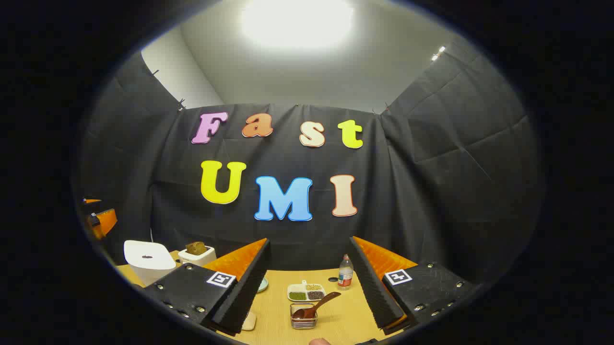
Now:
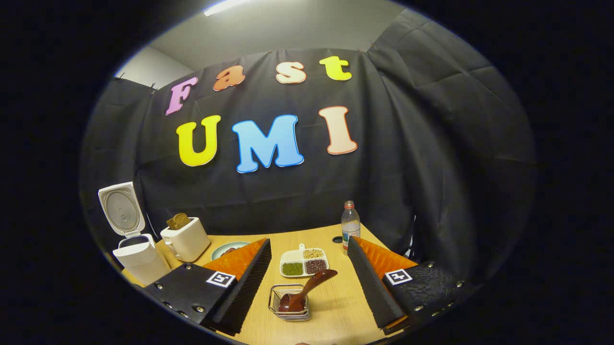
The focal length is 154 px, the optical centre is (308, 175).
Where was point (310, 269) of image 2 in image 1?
[311, 297]
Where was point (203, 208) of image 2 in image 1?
[214, 238]
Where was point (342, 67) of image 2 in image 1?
[356, 133]
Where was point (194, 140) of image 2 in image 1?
[217, 179]
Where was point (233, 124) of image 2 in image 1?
[257, 176]
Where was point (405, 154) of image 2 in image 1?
[395, 217]
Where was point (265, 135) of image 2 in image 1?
[284, 192]
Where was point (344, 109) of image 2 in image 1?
[351, 178]
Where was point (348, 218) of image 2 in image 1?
[345, 264]
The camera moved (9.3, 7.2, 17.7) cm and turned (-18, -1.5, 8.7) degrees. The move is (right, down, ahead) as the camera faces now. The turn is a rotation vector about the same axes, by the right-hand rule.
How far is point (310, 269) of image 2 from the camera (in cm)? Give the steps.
Match in image 1: (311, 297)
Lens distortion: too large to triangulate
Estimated depth ~ 40.1 cm
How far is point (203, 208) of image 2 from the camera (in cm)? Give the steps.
Match in image 1: (214, 238)
Lens distortion: too large to triangulate
Estimated depth ~ 73.8 cm
